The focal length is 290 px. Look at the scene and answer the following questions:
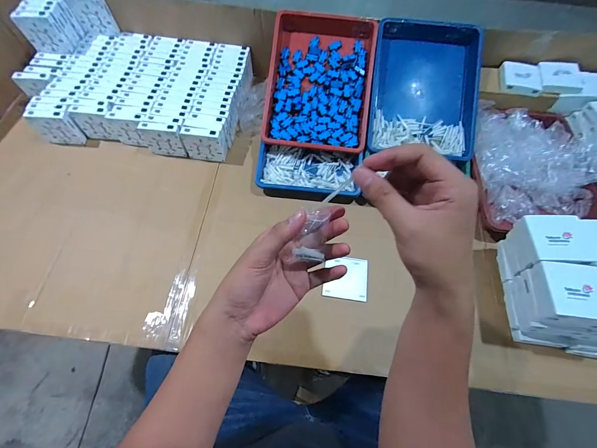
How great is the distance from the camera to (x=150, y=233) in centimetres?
62.8

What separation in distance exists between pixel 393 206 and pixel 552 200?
619mm

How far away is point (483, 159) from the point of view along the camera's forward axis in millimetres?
659

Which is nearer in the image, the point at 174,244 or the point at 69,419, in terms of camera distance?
the point at 174,244

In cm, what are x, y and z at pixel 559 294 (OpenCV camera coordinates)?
(38.4, 10.4, 43.2)

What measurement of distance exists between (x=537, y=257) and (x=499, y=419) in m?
1.098

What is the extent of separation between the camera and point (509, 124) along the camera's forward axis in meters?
0.675

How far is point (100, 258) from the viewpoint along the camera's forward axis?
60.4 centimetres

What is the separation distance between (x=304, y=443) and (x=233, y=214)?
0.444 metres

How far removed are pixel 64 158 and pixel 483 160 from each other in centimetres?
96.2

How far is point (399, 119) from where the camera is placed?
2.210 feet

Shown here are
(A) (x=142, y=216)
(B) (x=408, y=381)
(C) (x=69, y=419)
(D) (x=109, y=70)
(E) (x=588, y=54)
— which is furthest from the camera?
(C) (x=69, y=419)

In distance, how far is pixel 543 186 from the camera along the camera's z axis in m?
0.636

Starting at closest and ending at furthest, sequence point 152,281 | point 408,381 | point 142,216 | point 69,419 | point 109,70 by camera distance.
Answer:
point 408,381
point 152,281
point 142,216
point 109,70
point 69,419

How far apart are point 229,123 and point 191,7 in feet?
1.091

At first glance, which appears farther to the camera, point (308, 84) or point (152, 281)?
point (308, 84)

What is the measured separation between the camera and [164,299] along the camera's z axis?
0.571 metres

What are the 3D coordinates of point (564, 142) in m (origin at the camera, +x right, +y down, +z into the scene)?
(0.593, -0.181, 0.653)

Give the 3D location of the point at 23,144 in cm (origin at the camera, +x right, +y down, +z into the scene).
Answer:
(-65.1, -18.8, 69.1)

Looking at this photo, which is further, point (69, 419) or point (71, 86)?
point (69, 419)

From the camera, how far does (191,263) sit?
60.2 centimetres

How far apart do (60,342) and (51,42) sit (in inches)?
42.28

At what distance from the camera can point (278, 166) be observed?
0.681 metres
